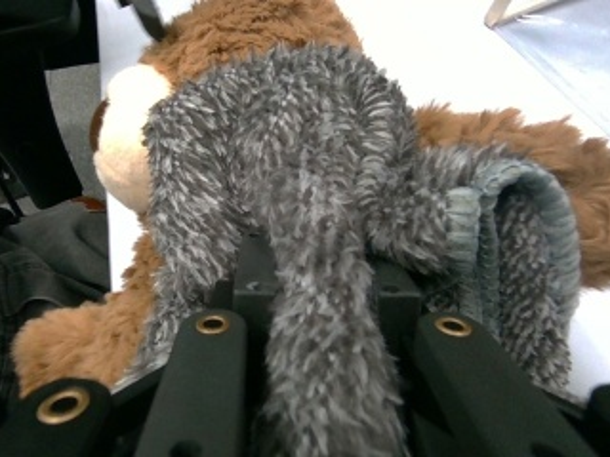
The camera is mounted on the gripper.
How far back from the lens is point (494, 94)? about 28.2 centimeters
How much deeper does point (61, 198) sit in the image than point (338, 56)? about 38.9 centimeters
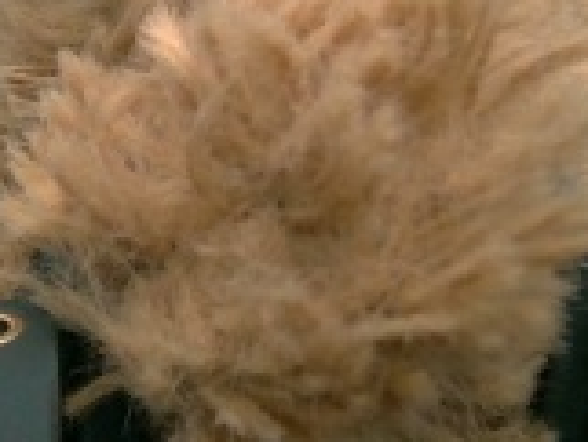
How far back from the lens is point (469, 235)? about 7.5 centimeters
